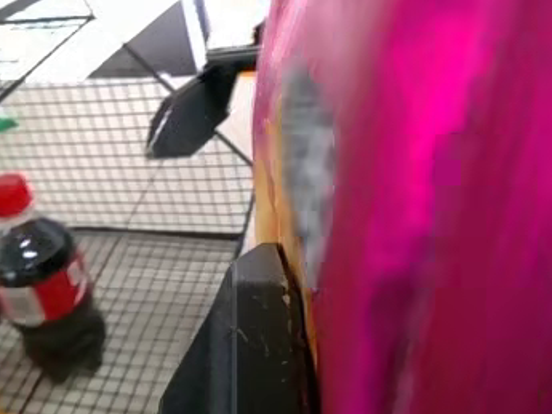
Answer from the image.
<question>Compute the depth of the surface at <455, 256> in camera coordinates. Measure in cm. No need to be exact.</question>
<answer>approximately 6 cm</answer>
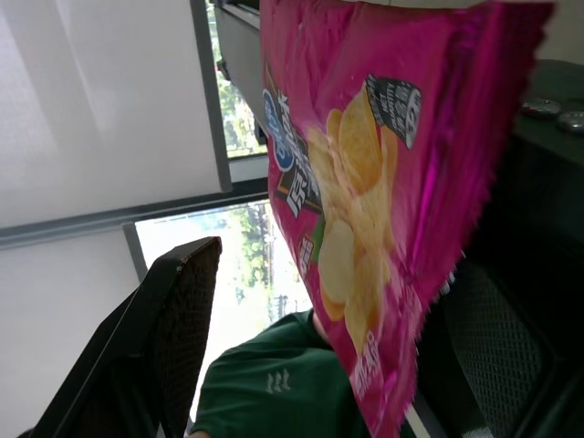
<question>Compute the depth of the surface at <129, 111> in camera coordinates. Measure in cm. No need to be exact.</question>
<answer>approximately 75 cm</answer>
